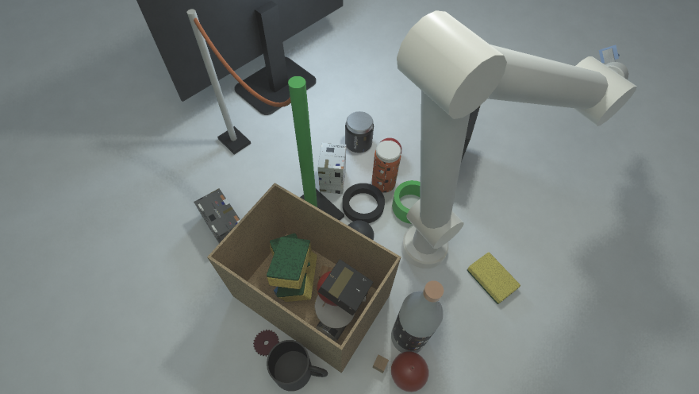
* **the mug seen at 291,365 ↔ the box seen at 332,168 distance:** 45 cm
* **the box seen at 332,168 z distance from camera:** 102 cm
* **the mug seen at 291,365 depth (from camera):** 88 cm
* **closer to viewer the surface at 513,164 vs the surface at 221,200:** the surface at 221,200
